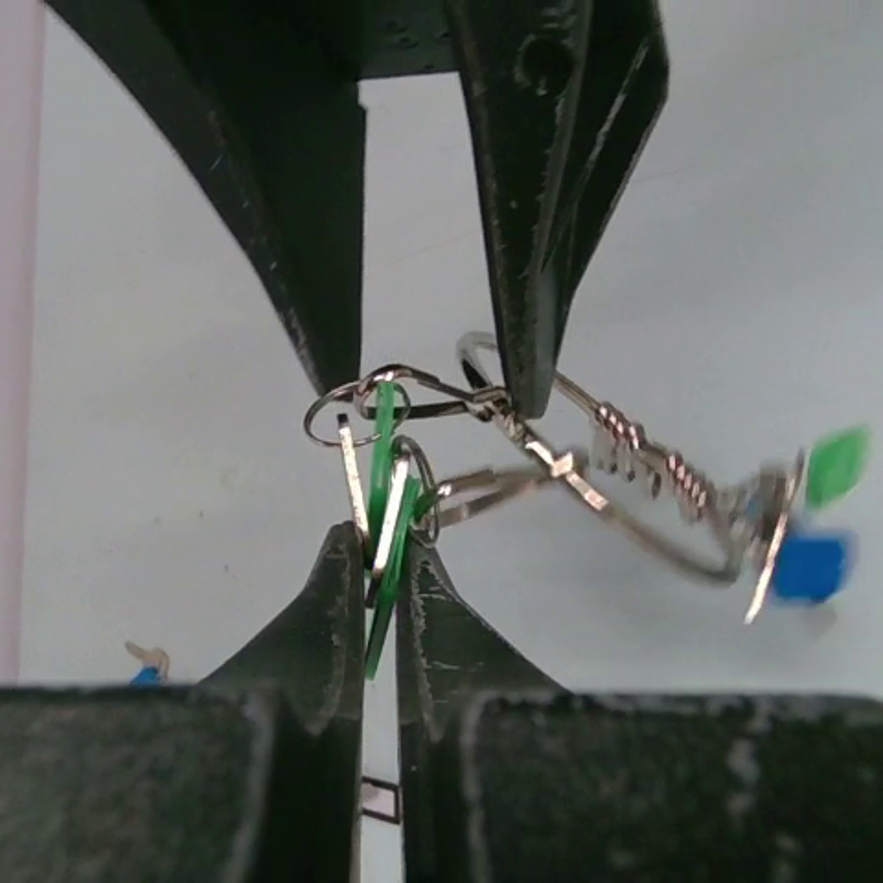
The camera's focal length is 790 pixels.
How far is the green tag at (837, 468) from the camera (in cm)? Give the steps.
Real span ≈ 2.7 cm
Opposite edges: (837, 435), (837, 499)
Apparent span = 499 − 435 = 64 px
Distance = focal length × real span / apparent span = 790 × 2.7 / 64 = 33.3 cm
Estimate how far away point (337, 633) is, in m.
0.09
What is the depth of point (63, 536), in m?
0.67
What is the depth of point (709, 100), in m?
0.38
